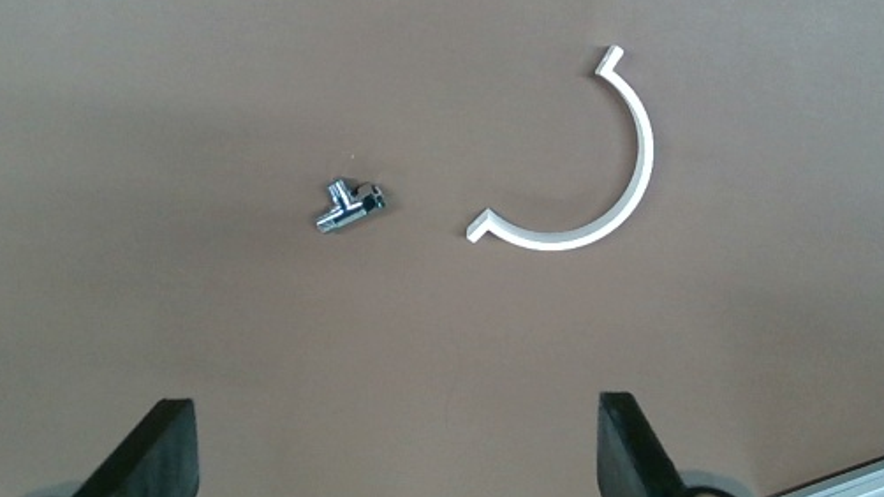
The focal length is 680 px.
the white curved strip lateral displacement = right: 5 cm
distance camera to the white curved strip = 56 cm
